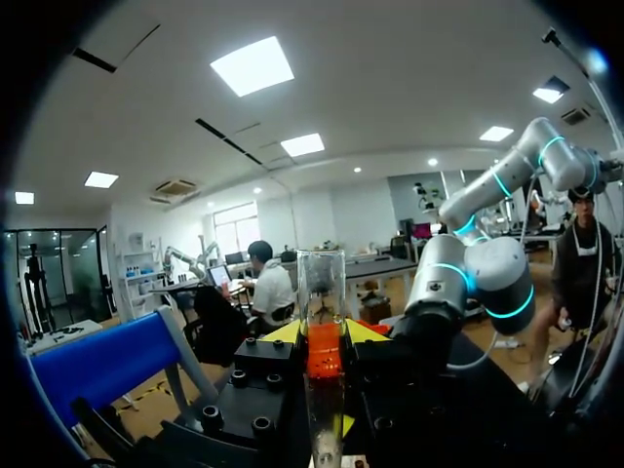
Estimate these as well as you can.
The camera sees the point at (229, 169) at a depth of 10.8 ft.
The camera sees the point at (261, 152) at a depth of 9.8 ft.
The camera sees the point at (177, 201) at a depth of 12.9 ft.
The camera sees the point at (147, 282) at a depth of 10.5 ft.
